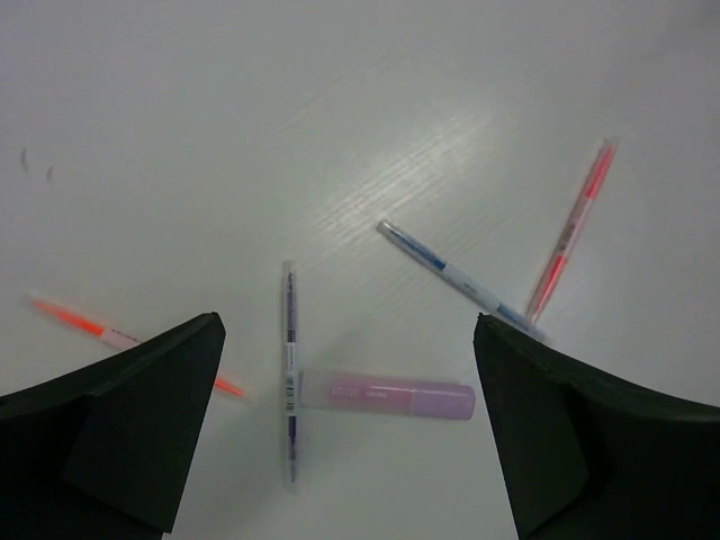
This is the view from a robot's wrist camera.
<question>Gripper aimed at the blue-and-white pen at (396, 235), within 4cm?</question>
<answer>no</answer>
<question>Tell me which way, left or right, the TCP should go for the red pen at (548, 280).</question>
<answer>right</answer>
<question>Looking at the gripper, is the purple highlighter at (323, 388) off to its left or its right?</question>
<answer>left</answer>
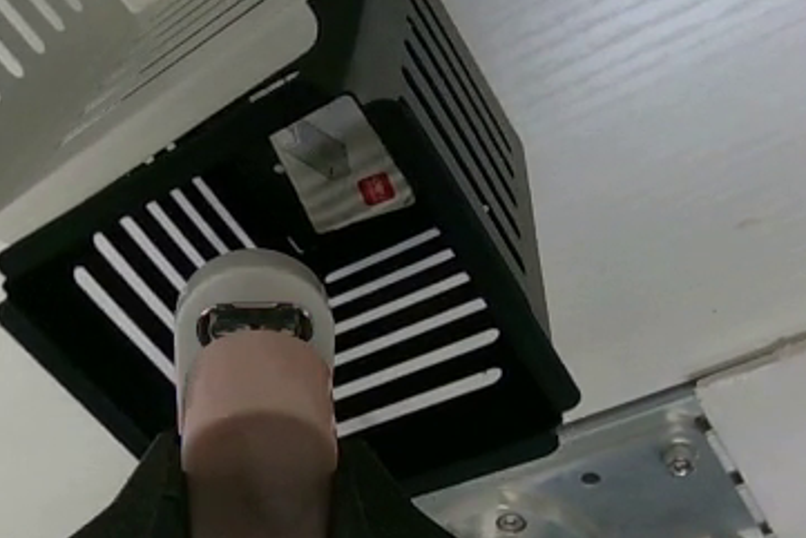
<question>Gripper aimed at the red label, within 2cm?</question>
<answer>no</answer>
